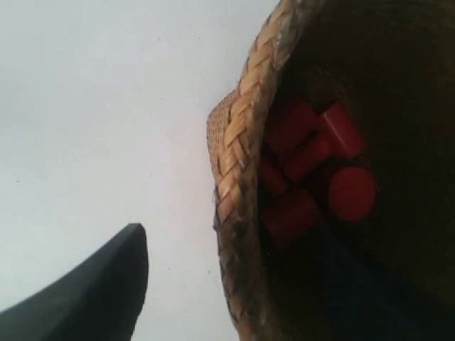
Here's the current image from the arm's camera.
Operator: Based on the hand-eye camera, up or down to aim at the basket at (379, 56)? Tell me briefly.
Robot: Up, in its own frame.
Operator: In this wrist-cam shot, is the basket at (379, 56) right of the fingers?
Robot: Yes
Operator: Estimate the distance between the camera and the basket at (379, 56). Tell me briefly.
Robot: 29.8 cm, roughly.
